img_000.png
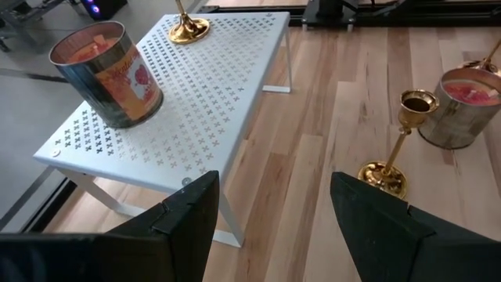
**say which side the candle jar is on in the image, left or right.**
left

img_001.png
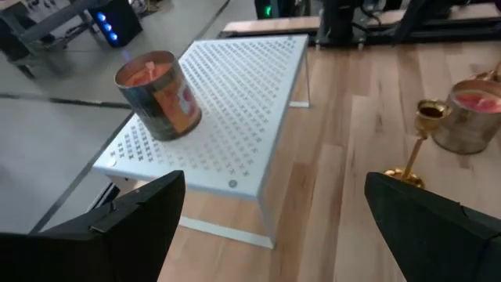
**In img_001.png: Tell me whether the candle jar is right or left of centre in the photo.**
left

